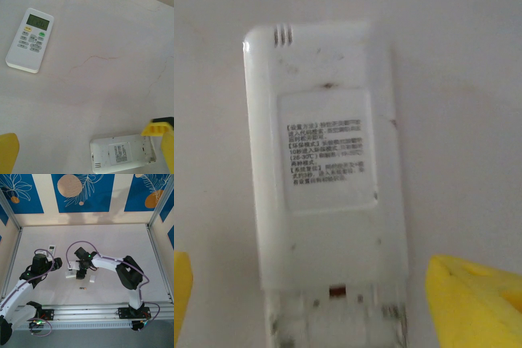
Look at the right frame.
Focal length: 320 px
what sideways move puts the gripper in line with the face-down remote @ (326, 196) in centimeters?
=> right 0.6 centimetres
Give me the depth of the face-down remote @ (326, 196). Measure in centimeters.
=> 11.0 centimetres
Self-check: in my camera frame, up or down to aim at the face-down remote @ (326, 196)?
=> up
